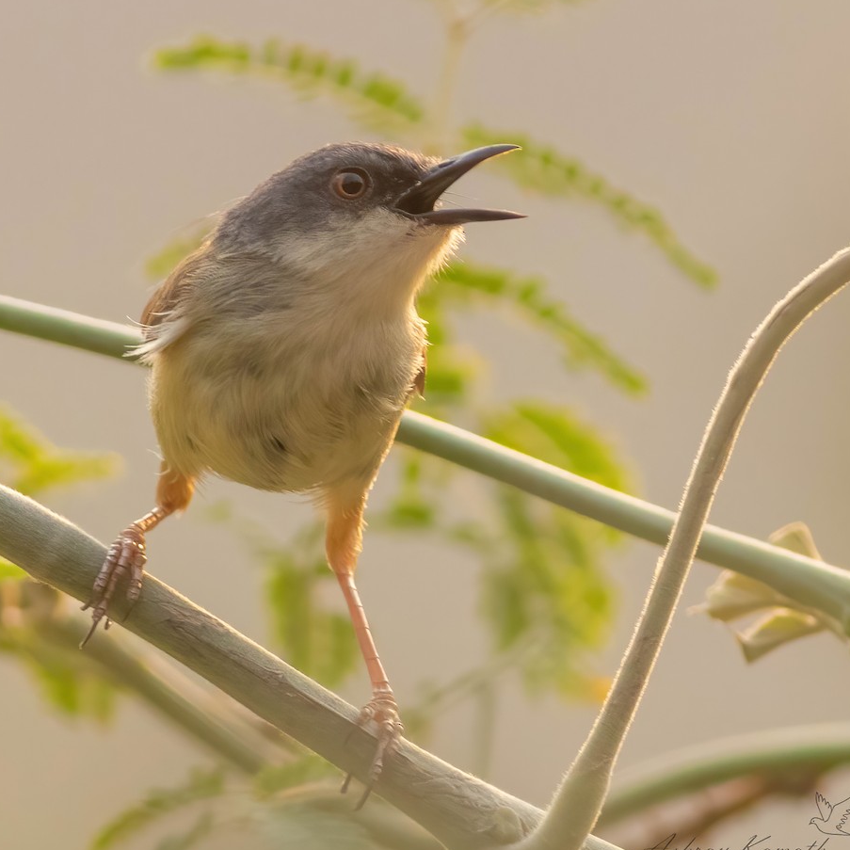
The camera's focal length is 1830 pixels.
Query: How far into the scene is the small bird at <300, 355>, counting from the camera? In inches, please. No need to be exact.
Result: The small bird at <300, 355> appears at a camera distance of 8 in.
Query: is the small bird at <300, 355> thinner than 3 in across
Return a boolean.
Result: True
